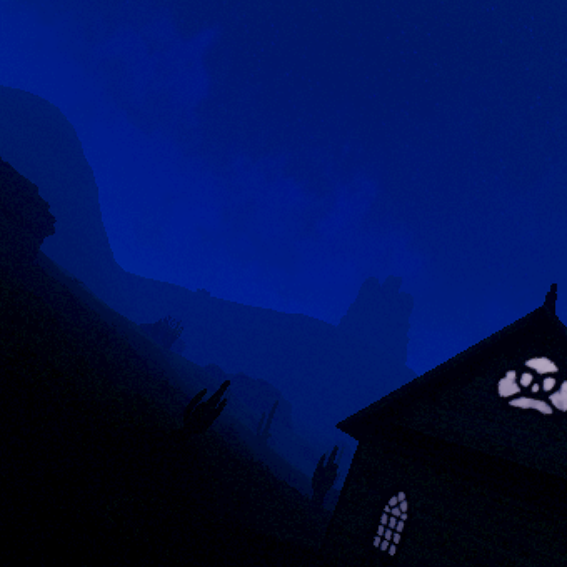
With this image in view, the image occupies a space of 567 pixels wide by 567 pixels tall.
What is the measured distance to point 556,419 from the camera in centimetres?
1571

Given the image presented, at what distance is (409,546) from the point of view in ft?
53.6

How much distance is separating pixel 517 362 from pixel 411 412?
376 cm

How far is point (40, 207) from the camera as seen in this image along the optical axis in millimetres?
42097

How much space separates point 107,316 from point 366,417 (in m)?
41.6

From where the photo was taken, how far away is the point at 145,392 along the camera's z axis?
98.0 ft

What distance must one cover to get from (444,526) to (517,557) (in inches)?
80.3

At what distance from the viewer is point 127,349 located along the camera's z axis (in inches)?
1596

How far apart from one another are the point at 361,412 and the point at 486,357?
175 inches

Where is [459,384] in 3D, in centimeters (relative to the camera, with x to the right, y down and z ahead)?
(567, 325, 1794)

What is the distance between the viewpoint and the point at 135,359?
1610 inches

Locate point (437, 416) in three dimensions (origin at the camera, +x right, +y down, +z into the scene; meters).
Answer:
(4.93, 4.25, 17.84)

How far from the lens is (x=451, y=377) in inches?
708

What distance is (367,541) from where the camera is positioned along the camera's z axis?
1711cm

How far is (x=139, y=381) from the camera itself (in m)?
30.9

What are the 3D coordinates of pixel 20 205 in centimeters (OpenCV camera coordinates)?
(-2085, -613, 4082)

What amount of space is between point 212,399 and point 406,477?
6705mm
